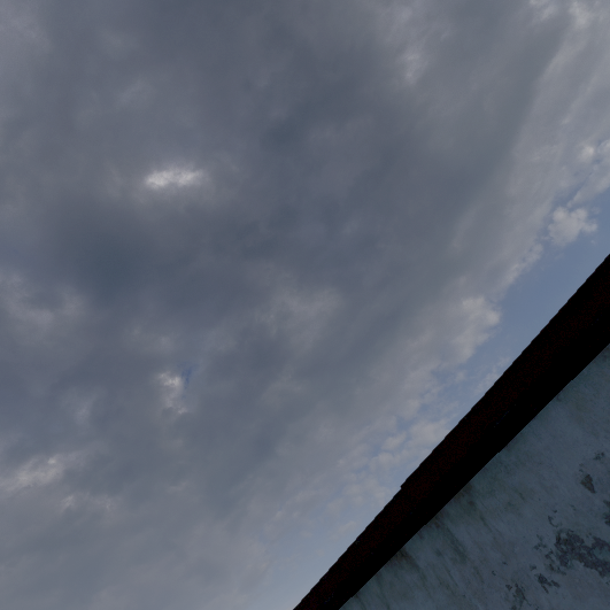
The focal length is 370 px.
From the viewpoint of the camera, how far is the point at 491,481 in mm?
2479

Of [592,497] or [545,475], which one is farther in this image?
[545,475]

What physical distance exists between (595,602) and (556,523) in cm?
37

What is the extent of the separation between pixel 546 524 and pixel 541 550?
0.53 feet

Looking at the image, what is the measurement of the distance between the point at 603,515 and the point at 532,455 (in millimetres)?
392

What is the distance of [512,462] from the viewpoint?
7.83 ft

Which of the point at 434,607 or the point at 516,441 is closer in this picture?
the point at 516,441

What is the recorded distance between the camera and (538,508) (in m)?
2.26

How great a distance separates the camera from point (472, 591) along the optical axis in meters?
2.52

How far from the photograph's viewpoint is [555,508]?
2.20 meters

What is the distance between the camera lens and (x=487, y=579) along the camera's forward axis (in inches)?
96.5

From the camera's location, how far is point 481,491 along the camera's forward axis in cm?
252

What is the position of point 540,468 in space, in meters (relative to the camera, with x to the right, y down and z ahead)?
(1.39, 0.97, 2.27)

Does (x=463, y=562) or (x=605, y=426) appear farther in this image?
(x=463, y=562)

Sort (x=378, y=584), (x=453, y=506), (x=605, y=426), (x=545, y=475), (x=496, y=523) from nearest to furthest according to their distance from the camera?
(x=605, y=426) < (x=545, y=475) < (x=496, y=523) < (x=453, y=506) < (x=378, y=584)

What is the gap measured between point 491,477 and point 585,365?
3.05 feet

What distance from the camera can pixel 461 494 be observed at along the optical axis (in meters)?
2.63

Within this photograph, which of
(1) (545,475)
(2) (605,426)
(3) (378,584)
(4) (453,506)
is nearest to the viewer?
(2) (605,426)

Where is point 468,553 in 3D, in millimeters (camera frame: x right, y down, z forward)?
(1092, 1683, 2561)

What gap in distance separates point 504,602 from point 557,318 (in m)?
1.79

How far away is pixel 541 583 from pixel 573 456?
78cm

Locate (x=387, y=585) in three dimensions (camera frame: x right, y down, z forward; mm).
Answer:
(659, 2285, 3040)

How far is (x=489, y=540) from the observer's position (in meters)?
2.46
